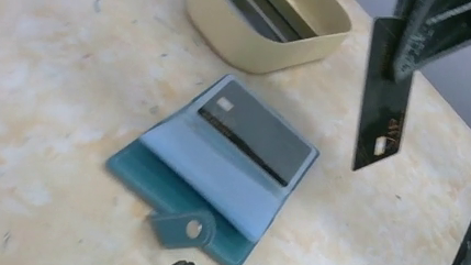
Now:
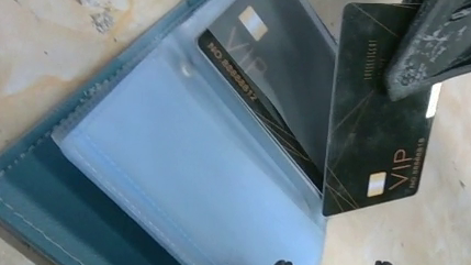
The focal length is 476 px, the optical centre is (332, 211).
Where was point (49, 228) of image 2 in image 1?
[137, 178]
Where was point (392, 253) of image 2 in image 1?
[340, 227]
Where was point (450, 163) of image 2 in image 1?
[384, 183]
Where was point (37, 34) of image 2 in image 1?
[128, 115]
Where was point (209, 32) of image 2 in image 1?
[202, 108]
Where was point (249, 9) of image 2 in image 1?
[223, 98]
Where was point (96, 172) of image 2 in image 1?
[154, 147]
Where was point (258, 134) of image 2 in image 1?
[234, 151]
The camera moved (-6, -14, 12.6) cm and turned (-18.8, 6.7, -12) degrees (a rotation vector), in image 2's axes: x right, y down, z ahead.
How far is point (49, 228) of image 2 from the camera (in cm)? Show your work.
Same point in image 1: (137, 178)
Lens distortion: small
Without the rotation = (137, 178) rotated by (18.8, -6.7, 12) degrees = (76, -50)
Disparity in y = -50 - 228 = -278 px
Pixels from centre = -50 - 211 = -261 px
Depth = (focal length * move down - pixels from centre * move ahead) / disparity = (476 * (-14) - (-261) * 12.6) / (-278) = (-6664 - (-3288.6)) / (-278) = -3375.4 / (-278) = 12.1 cm
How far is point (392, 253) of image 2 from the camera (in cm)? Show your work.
Same point in image 1: (340, 227)
Lens distortion: small
Without the rotation = (340, 227) rotated by (18.8, -6.7, 12) degrees = (297, 63)
Disparity in y = 63 - 253 = -190 px
Pixels from centre = 63 - 211 = -148 px
Depth = (focal length * move down - pixels from centre * move ahead) / disparity = (476 * (-14) - (-148) * 12.6) / (-190) = (-6664 - (-1864.8)) / (-190) = -4799.2 / (-190) = 25.3 cm
